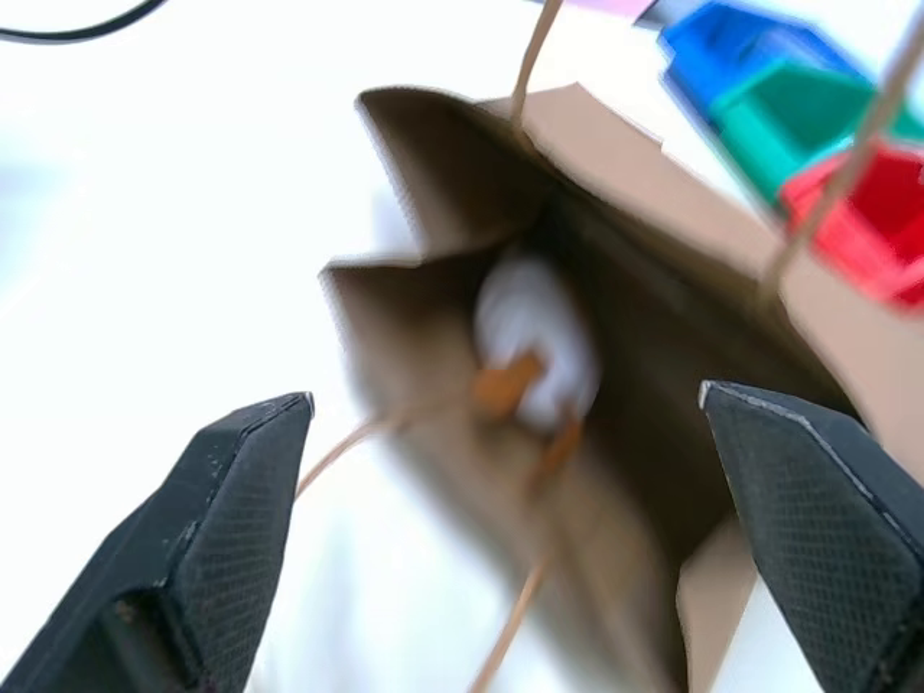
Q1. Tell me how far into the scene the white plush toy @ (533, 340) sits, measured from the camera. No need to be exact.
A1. The depth is 9 inches.

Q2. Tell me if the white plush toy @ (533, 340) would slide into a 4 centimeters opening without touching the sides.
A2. no

